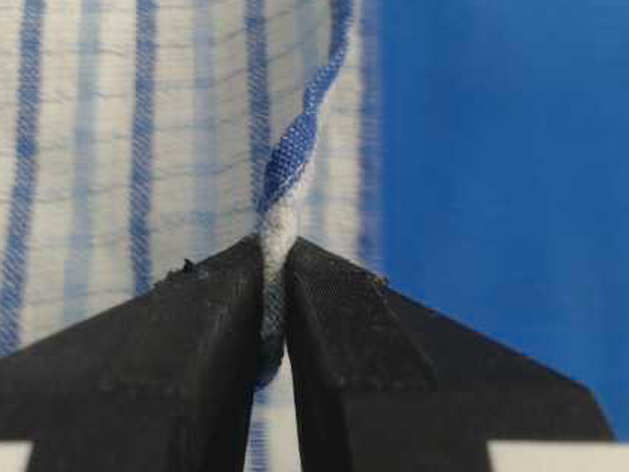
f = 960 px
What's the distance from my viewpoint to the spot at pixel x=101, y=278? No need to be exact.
about 8 in

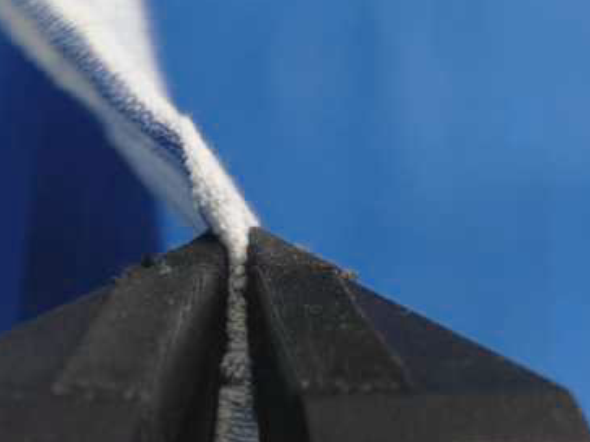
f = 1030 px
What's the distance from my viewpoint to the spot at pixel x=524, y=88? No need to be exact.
about 14 in

